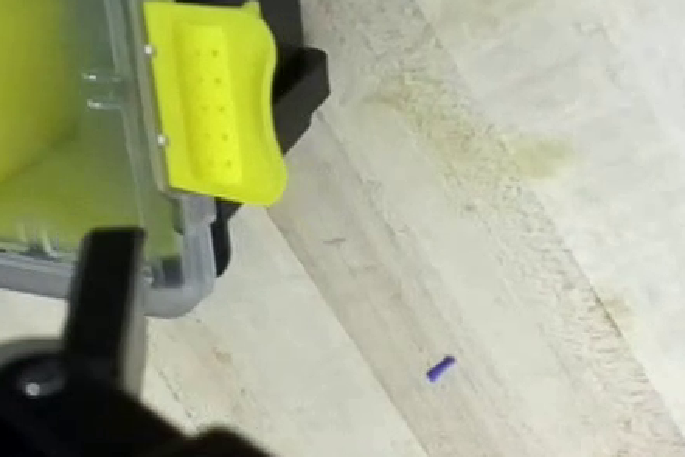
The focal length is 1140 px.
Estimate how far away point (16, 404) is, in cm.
11.1
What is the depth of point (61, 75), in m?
0.298
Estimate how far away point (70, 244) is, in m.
0.314
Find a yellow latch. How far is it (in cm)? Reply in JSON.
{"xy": [215, 58], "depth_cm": 25.8}
